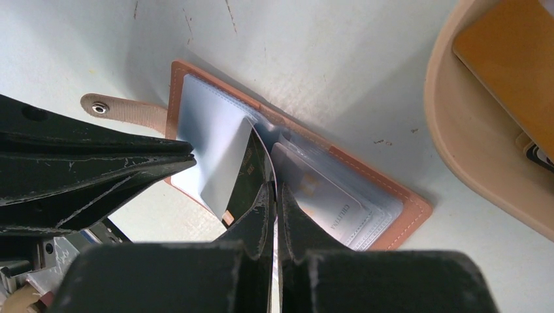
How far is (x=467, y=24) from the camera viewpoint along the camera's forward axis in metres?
0.09

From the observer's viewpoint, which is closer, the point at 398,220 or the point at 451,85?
the point at 451,85

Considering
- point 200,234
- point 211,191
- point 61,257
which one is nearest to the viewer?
point 211,191

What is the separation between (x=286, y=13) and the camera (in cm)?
12.6

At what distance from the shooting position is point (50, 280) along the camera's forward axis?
0.55 meters

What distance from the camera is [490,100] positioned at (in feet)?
0.34

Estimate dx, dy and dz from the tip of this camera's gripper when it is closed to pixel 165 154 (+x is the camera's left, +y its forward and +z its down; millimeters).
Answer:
(64, 13, -18)

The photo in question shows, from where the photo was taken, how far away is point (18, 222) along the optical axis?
0.12m

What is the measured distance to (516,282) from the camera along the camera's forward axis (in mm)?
135

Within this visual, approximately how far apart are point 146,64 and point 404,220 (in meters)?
0.18

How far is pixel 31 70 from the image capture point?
24.3 centimetres

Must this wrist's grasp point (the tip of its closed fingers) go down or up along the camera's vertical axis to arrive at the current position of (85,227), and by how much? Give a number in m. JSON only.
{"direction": "down", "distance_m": 0.024}

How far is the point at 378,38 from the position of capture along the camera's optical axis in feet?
0.38

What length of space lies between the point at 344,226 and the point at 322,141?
0.04 m

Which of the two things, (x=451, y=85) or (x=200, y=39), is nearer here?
(x=451, y=85)

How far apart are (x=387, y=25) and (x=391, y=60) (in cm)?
1.4

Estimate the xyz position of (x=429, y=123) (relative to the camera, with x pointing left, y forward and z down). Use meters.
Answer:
(-0.042, 0.079, -0.009)

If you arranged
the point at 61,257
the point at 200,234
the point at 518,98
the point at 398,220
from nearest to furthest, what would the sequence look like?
the point at 518,98 → the point at 398,220 → the point at 200,234 → the point at 61,257

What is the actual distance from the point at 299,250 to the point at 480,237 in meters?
0.11

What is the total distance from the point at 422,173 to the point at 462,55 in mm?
55

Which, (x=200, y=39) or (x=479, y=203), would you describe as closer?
(x=479, y=203)

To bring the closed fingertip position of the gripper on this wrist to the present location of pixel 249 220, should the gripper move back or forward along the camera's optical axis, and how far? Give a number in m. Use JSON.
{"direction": "back", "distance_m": 0.056}

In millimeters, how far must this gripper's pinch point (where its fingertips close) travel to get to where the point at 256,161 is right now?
22

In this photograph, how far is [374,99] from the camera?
0.13 m

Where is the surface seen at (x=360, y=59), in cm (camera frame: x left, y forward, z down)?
(-3.5, 12.1, -4.2)

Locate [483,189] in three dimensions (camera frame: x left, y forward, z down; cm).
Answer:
(-5.9, 8.0, 0.9)

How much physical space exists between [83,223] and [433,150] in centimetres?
19.0
